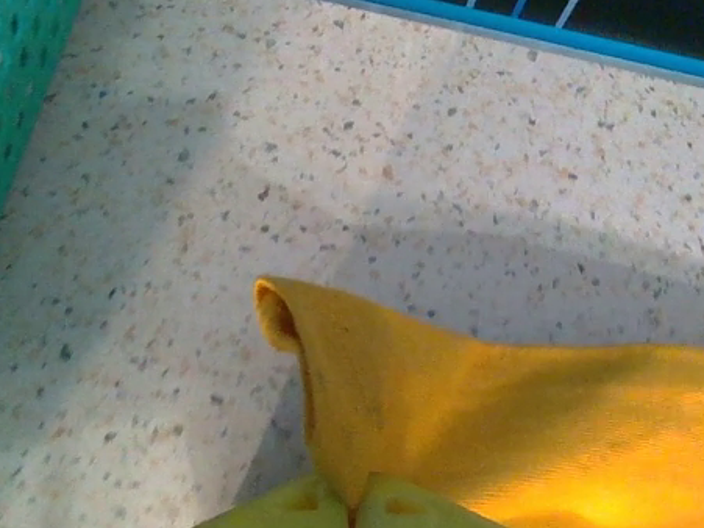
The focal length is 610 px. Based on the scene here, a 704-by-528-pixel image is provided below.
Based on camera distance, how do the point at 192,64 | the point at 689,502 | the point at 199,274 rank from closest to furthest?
the point at 689,502 < the point at 199,274 < the point at 192,64

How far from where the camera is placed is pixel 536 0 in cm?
23.7

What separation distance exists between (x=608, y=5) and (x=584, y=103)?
0.04 m

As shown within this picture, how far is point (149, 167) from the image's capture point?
19.1 cm

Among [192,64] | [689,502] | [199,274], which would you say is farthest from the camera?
[192,64]

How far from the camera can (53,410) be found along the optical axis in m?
0.16

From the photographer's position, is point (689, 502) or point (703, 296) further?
point (703, 296)

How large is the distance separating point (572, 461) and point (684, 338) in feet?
0.24

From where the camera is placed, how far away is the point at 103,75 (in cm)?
20.1

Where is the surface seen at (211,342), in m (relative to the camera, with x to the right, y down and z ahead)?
(-0.041, 0.023, 0.175)

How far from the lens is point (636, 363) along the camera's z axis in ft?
0.56

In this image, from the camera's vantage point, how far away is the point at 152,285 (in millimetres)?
178

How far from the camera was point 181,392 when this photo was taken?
0.17 meters

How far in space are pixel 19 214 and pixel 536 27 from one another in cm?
19.5

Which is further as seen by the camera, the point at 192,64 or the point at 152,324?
the point at 192,64

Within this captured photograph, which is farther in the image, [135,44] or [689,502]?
[135,44]

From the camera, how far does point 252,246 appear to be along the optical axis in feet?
0.61

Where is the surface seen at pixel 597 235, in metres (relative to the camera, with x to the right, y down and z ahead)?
(0.081, -0.009, 0.203)

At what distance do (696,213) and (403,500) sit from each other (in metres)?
0.18

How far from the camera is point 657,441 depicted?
0.15 meters

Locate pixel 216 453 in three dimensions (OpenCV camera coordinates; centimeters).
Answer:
(-3.7, 5.2, 16.4)

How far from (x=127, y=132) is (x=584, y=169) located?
15.3cm

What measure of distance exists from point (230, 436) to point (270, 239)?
0.197 feet
